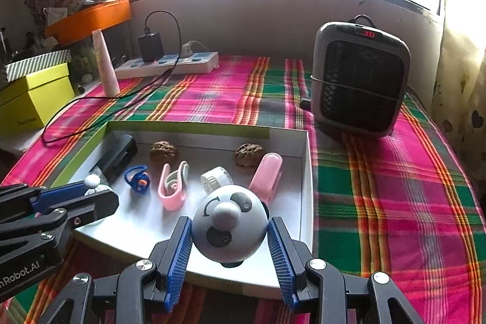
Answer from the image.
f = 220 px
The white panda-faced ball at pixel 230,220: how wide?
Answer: Approximately 3.9 centimetres.
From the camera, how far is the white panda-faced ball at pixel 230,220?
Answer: Approximately 10.8 centimetres.
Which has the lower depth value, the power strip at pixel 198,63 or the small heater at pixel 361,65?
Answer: The small heater.
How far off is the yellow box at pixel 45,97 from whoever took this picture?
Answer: Approximately 35.1 centimetres.
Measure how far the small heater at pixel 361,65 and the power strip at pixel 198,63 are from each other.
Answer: Approximately 31.3 centimetres.
